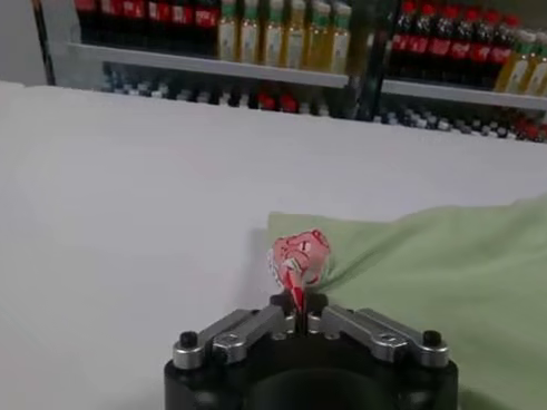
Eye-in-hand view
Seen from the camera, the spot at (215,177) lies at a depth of 37 cm.
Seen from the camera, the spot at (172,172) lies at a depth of 37 cm.
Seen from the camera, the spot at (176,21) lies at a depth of 113 cm.
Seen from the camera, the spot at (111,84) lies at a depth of 134 cm.
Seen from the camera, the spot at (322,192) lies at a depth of 37 cm.
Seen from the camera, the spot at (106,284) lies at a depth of 24 cm.
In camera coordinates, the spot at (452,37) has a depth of 119 cm.
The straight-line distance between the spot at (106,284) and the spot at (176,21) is 110 cm.
